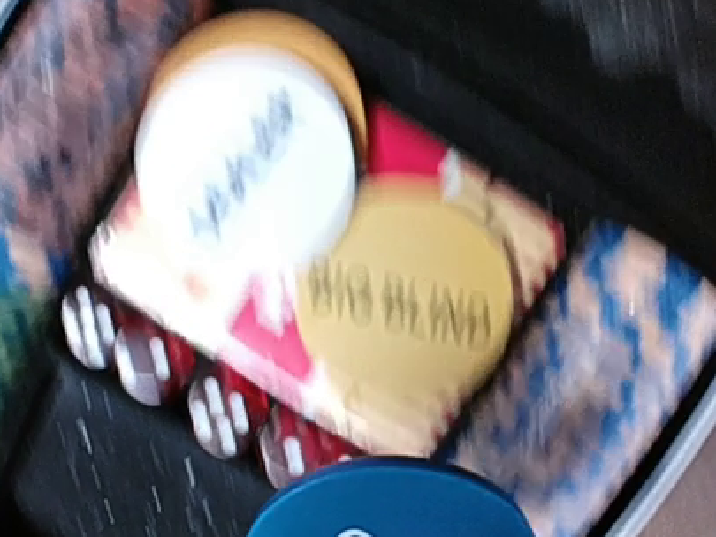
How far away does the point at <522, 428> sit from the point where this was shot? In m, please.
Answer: I'd estimate 0.122 m.
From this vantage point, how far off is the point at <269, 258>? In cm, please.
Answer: It's roughly 12.4 cm from the lens.
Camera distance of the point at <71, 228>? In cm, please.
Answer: Looks like 12.6 cm.
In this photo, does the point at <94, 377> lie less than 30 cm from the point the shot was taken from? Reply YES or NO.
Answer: YES
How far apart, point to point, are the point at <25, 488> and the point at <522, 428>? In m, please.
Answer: About 0.148 m apart.
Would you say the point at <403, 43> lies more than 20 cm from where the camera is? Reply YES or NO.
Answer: NO
